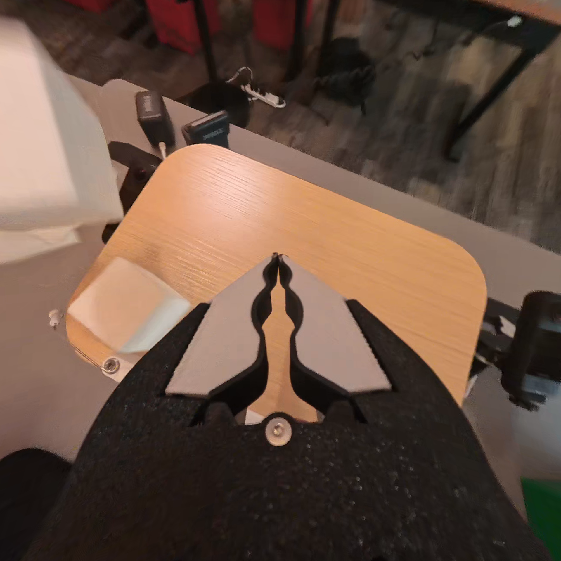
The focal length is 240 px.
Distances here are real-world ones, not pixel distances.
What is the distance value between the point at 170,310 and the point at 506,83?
2034 mm

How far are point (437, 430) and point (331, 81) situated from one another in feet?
5.979

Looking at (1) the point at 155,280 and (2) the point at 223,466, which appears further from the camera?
(1) the point at 155,280

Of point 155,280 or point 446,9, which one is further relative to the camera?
point 446,9

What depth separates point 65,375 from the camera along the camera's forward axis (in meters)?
0.348

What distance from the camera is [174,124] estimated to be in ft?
1.631

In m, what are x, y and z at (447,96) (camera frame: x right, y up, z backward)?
(1.203, 1.323, -1.695)

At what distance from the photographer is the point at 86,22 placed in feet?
5.757

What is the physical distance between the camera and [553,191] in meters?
1.485

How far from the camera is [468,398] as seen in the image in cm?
36.7

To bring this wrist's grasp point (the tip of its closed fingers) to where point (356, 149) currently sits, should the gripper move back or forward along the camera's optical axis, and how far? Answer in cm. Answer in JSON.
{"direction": "forward", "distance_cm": 136.0}

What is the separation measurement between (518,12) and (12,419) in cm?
185.5

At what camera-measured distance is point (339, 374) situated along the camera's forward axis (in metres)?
0.068

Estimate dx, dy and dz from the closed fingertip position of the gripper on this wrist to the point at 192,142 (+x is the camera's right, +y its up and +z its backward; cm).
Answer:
(-15.2, 22.6, -25.6)

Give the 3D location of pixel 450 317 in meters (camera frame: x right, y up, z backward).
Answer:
(0.153, -0.033, -0.211)

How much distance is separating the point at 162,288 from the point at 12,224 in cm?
8.3

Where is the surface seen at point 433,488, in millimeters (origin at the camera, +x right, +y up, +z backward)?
(28, -39, -44)

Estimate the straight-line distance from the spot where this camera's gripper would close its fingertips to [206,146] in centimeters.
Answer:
17.7

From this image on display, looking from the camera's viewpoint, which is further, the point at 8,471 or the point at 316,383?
the point at 8,471

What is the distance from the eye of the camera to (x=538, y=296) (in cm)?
25.9

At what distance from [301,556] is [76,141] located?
184 mm

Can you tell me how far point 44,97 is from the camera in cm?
10.9

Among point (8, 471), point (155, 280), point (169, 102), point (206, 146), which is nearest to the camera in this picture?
point (155, 280)

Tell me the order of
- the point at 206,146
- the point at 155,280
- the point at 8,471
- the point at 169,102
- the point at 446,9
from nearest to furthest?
the point at 155,280 < the point at 206,146 < the point at 8,471 < the point at 169,102 < the point at 446,9

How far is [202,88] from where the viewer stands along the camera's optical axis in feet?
4.867

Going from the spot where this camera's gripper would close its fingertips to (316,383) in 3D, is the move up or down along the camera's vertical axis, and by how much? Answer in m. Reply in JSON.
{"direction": "down", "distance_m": 0.044}

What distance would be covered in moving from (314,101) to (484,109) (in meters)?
1.028
